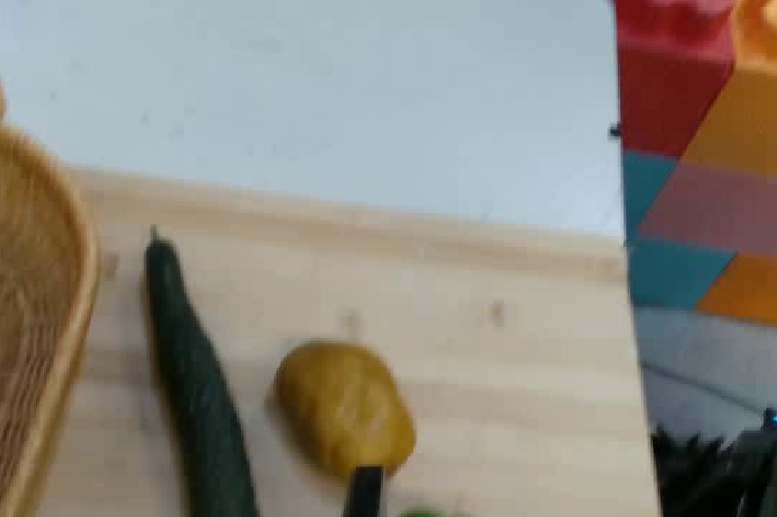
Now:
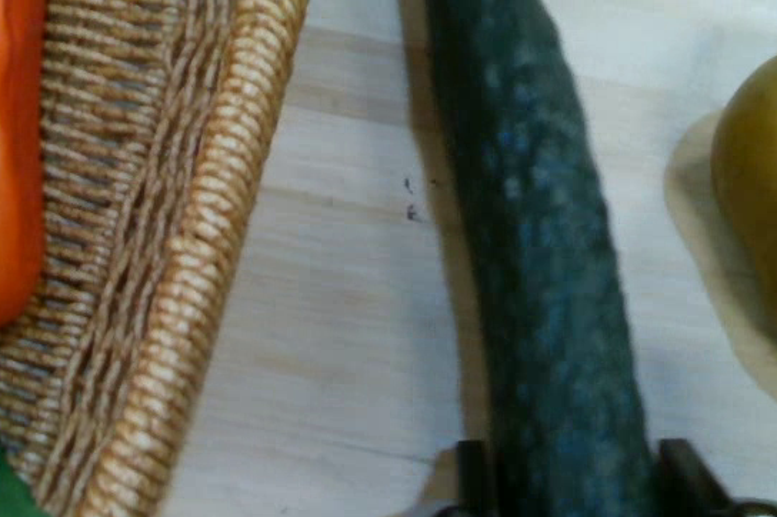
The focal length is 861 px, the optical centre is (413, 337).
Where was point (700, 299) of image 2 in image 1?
[277, 451]
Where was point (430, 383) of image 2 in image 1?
[147, 500]
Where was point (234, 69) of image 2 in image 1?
[49, 367]
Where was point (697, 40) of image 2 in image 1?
[277, 339]
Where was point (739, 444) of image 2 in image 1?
[292, 513]
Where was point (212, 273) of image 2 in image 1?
[39, 439]
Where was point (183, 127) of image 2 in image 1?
[26, 392]
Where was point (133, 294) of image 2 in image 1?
out of view
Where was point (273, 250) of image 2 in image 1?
[70, 446]
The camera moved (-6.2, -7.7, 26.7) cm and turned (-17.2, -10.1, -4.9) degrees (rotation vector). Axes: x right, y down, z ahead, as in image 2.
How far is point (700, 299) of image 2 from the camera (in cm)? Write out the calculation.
Match in image 1: (277, 451)
Lens distortion: small
With the camera's turn undone = (277, 451) rotated by (17.2, 10.1, 4.9) degrees = (432, 185)
Shift in x = 432 - 700 = -268 px
Pixels from centre = 432 - 413 = 19 px
Depth = (focal length · move right - pixels from centre · move ahead) / shift = (861 · (-6.2) - 19 · 26.7) / (-268) = (-5338.2 - 507.3) / (-268) = -5845.5 / (-268) = 21.8 cm
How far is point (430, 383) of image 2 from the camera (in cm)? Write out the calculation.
Match in image 1: (147, 500)
Lens distortion: small
With the camera's turn undone = (147, 500) rotated by (17.2, 10.1, 4.9) degrees = (307, 222)
Shift in y = 222 - 383 = -161 px
Pixels from centre = 222 - 337 = -115 px
Depth = (focal length · move down - pixels from centre · move ahead) / shift = (861 · (-7.7) - (-115) · 26.7) / (-161) = (-6629.7 - (-3070.5)) / (-161) = -3559.2 / (-161) = 22.1 cm
